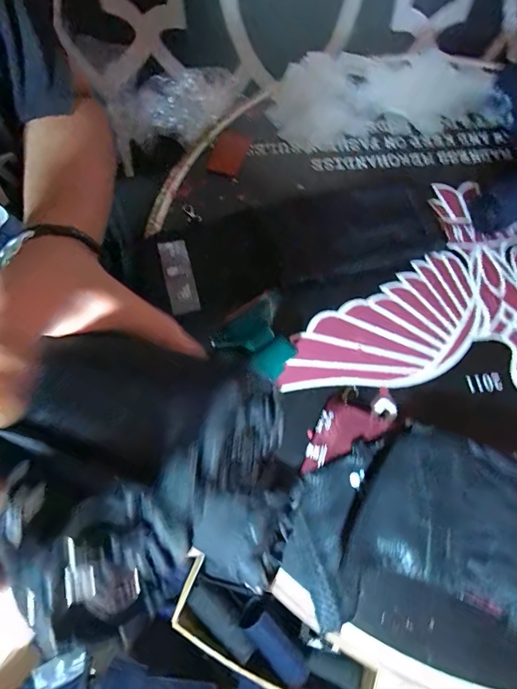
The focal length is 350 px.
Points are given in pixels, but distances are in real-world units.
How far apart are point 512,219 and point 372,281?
0.222 metres

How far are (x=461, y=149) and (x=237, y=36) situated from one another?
0.721 m

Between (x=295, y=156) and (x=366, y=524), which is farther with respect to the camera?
(x=295, y=156)

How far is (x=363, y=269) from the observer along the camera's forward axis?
1.631 feet

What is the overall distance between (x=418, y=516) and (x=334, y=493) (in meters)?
0.083

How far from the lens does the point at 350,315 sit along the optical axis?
1.510 feet

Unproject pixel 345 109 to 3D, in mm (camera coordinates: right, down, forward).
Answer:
(149, -402, 592)

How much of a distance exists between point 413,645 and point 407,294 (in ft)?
1.269

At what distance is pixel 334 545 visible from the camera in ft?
1.179

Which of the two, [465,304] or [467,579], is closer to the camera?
[467,579]

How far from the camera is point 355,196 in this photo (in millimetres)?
538

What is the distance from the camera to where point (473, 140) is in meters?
0.584

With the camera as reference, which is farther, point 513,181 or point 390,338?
point 513,181

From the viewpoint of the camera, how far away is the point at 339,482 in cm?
38.1

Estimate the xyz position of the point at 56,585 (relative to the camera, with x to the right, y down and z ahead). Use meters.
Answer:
(-0.066, 0.079, 0.117)

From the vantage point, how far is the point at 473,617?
348 mm

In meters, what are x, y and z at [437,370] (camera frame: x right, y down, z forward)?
(0.226, 0.032, 0.438)

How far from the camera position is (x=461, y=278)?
484 millimetres

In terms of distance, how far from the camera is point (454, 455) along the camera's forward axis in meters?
0.365

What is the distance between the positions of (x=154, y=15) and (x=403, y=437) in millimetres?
1161

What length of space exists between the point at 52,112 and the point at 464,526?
20.44 inches

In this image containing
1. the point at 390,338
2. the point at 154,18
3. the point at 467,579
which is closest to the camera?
the point at 467,579

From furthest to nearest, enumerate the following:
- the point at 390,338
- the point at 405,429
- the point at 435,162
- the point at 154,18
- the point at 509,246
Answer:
the point at 154,18
the point at 435,162
the point at 509,246
the point at 390,338
the point at 405,429
